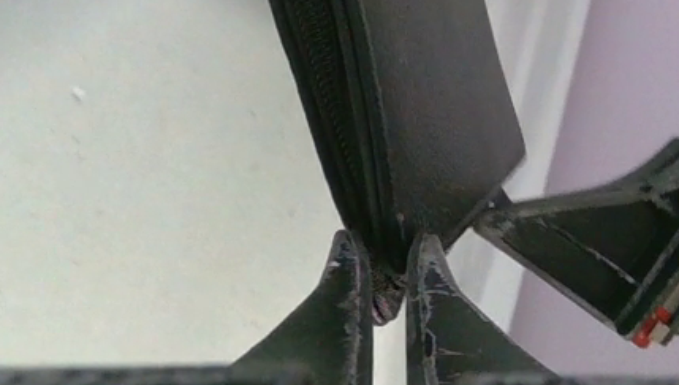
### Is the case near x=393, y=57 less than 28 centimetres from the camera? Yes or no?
Yes.

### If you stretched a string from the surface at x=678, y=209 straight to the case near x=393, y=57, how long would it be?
20.8 centimetres.

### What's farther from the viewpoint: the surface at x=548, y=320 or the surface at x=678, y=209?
The surface at x=548, y=320.

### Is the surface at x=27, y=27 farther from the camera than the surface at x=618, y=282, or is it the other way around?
The surface at x=618, y=282.

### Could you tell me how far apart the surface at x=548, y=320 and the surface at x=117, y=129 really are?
70.6 centimetres.

